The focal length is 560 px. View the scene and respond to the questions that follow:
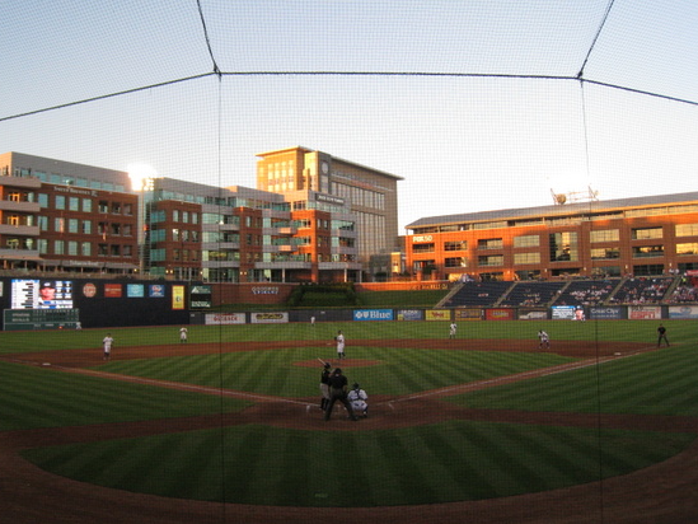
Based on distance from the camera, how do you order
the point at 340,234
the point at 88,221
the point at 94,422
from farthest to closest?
the point at 340,234, the point at 88,221, the point at 94,422

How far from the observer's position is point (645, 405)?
14.7 m

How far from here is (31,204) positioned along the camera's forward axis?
46.7m

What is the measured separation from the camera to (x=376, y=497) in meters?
8.36

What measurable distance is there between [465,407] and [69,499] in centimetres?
962

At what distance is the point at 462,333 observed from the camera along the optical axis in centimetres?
4048

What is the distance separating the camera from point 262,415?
1404cm

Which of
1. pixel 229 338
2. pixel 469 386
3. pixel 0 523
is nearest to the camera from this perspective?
pixel 0 523

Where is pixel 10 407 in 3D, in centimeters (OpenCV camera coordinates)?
(-912, 393, 1468)

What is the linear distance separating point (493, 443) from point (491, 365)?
1245 cm

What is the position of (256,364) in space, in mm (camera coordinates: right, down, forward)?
(-4109, 4522, 24461)

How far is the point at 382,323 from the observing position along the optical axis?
5249cm

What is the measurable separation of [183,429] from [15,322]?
116ft

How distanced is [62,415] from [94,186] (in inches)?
1702

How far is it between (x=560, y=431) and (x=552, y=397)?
13.4 ft

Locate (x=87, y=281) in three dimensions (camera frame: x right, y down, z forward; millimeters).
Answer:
(-20995, 1583, 43718)

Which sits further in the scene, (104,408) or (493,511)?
(104,408)

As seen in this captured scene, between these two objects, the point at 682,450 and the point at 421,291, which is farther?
the point at 421,291

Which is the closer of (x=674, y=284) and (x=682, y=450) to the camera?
(x=682, y=450)

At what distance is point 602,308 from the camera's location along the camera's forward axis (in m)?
50.6

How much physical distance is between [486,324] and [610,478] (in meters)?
40.8

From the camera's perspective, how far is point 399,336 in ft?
128

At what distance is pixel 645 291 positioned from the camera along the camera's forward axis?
53439mm
